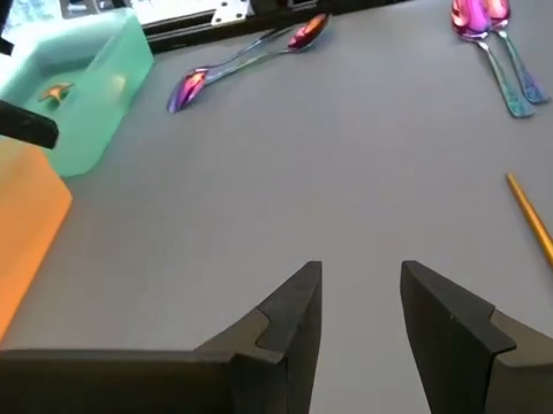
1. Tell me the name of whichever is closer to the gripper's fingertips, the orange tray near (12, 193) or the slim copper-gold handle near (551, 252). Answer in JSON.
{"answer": "slim copper-gold handle"}
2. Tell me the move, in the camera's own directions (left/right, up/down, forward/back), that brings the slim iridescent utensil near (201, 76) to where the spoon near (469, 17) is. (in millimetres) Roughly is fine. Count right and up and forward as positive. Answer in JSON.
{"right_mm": 302, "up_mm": 54, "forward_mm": -29}
